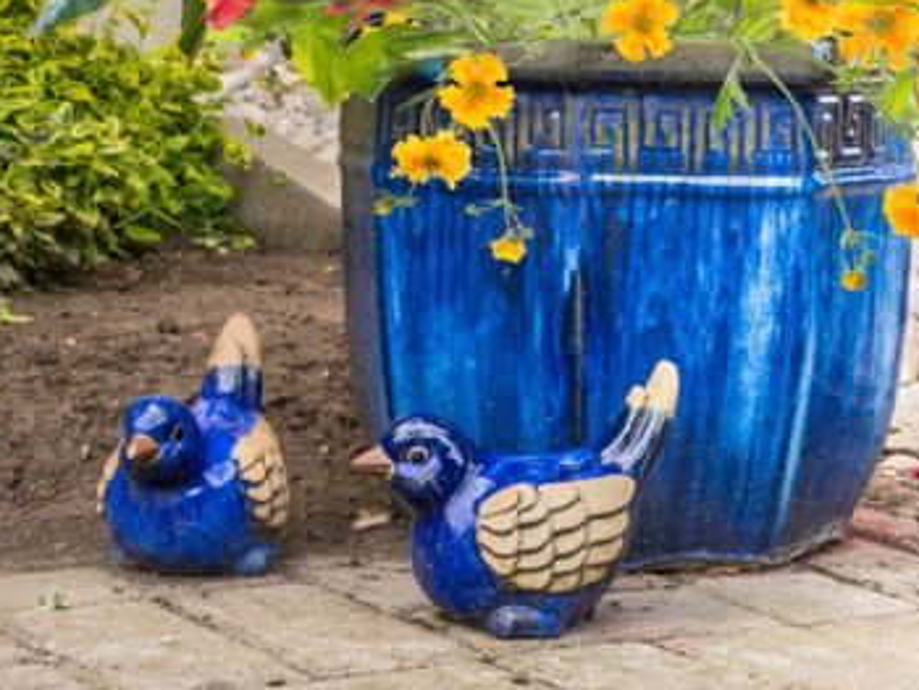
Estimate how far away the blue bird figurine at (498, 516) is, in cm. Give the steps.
Edges: (353, 459), (654, 457)
Physical size ≈ 32.0 cm
Size in the image = sqrt((654 - 353)^2 + (459 - 457)^2) = 301 px
Focal length ≈ 2390 px
Depth = focal length * physical size / size in the image = 2390 * 32.0 / 301 = 254.1 cm
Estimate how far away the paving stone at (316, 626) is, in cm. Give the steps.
Edges: (176, 591), (455, 651)
Physical size ≈ 30.7 cm
Size in the image = sqrt((455 - 176)^2 + (651 - 591)^2) = 285 px
Depth = focal length * physical size / size in the image = 2390 * 30.7 / 285 = 257.4 cm
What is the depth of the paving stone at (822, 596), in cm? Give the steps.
Edges: (702, 585), (917, 607)
Physical size ≈ 24.6 cm
Size in the image = sqrt((917 - 702)^2 + (607 - 585)^2) = 216 px
Depth = focal length * physical size / size in the image = 2390 * 24.6 / 216 = 272.2 cm
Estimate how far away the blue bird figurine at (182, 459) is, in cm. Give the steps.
Edges: (235, 312), (235, 574)
Physical size ≈ 30.5 cm
Size in the image = 574 - 312 = 262 px
Depth = focal length * physical size / size in the image = 2390 * 30.5 / 262 = 278.2 cm
